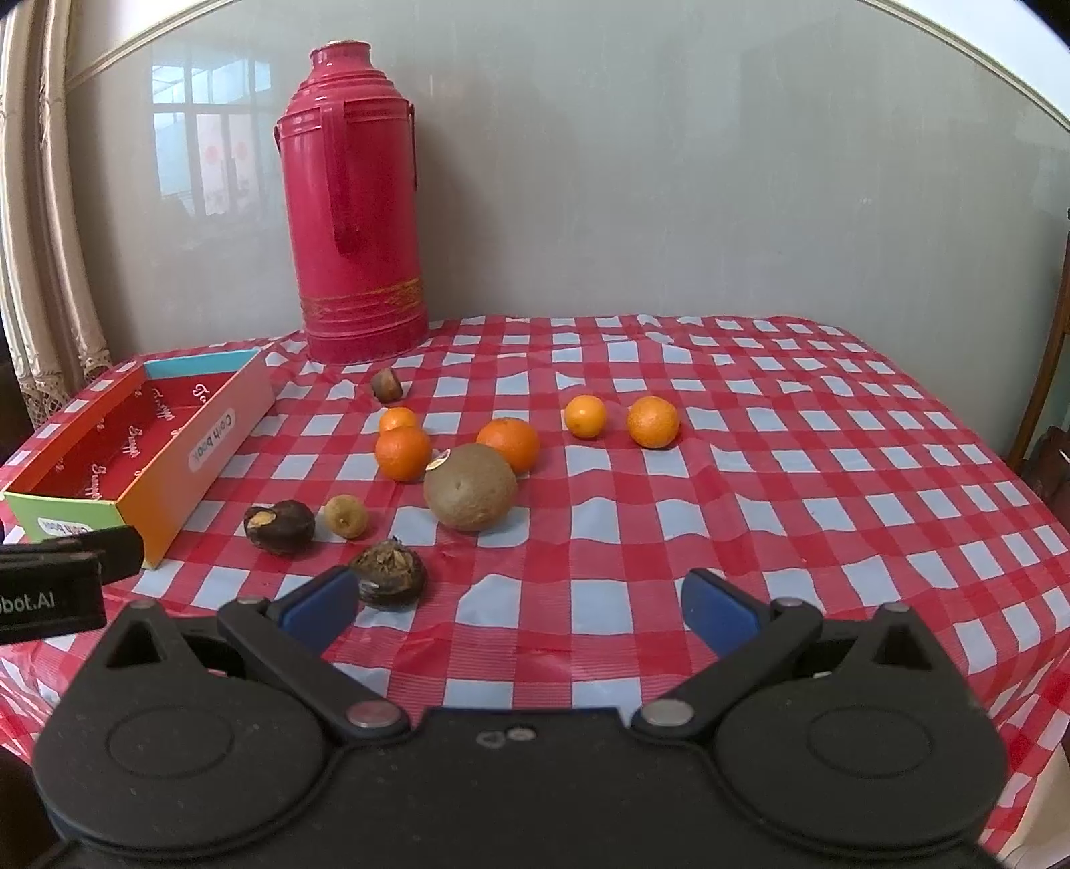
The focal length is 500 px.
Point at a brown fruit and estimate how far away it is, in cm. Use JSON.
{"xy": [469, 490], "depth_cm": 27.6}
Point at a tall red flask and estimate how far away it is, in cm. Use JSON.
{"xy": [347, 131], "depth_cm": 38.2}
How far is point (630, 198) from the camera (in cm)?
56.0
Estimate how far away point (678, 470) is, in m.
0.34
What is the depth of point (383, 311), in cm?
50.5
